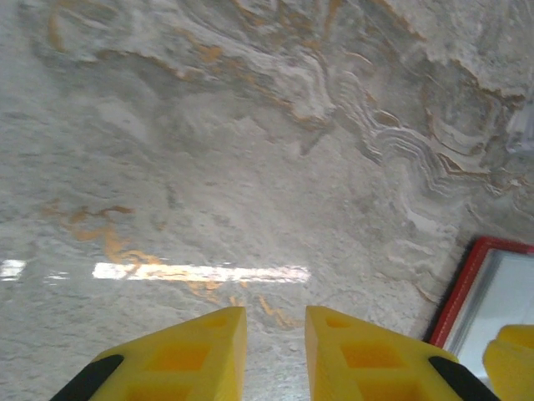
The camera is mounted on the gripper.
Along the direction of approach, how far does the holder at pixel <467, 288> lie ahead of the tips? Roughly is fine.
Roughly 91 mm

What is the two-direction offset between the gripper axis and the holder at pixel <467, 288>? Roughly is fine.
Right by 120 mm, down by 65 mm

